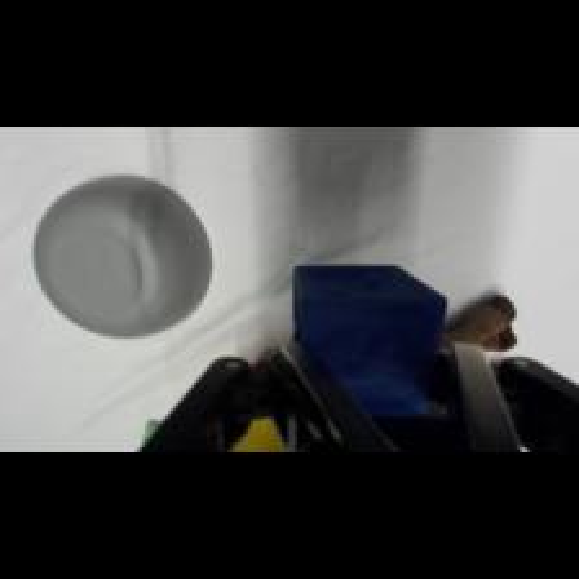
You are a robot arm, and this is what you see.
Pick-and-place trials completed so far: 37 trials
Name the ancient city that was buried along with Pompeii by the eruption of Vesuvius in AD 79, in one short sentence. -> Herculaneum was buried along with Pompeii.
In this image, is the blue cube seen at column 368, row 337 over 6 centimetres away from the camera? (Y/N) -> Y
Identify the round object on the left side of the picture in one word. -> Bowl
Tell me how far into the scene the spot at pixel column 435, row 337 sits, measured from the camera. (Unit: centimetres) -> 11.8
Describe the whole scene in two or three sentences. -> A dark robotic gripper reaches in from the bottom of the view over a surface covered in white cloth, with a blue block between its fingers. Other items lie around, including a grey bowl, a brown object and partly hidden bits of yellow and green.
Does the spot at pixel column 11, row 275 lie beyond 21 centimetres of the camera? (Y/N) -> Y
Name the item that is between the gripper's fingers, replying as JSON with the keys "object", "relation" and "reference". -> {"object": "blue block", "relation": "between", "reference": "gripper fingers"}
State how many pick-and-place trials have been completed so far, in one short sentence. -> So far, 37 trials have been completed.
